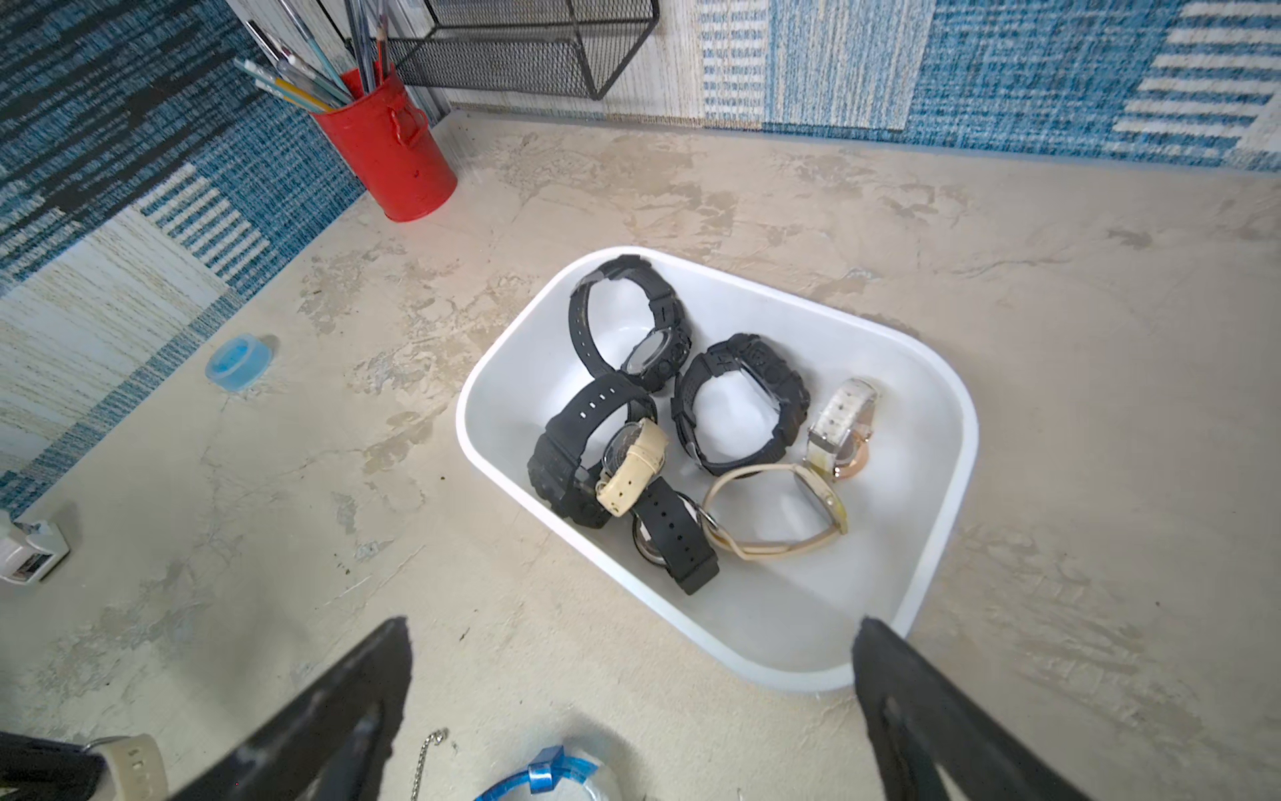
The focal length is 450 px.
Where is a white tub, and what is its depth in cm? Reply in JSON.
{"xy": [776, 615], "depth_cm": 22.9}
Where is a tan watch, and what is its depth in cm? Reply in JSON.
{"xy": [634, 460], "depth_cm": 22.6}
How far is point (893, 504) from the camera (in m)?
0.24
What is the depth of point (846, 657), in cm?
20.5
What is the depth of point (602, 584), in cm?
26.0
